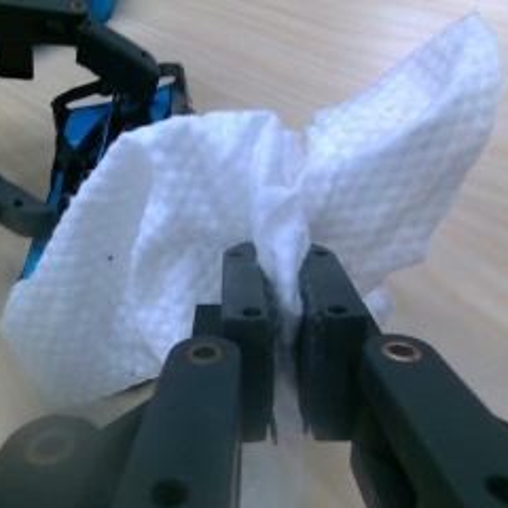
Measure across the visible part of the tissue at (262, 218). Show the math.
Physical size ~ 11.6 cm
Edges: (6, 306), (485, 143)
Apparent size = sqrt((485 - 6)**2 + (306 - 143)**2) = 506 px
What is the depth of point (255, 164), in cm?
8.8
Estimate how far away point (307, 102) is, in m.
0.231
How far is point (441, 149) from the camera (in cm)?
8.8
